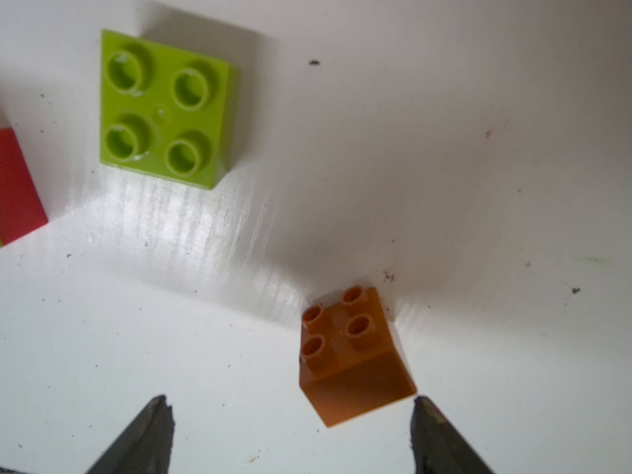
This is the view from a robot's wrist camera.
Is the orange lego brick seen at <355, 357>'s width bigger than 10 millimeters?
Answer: yep
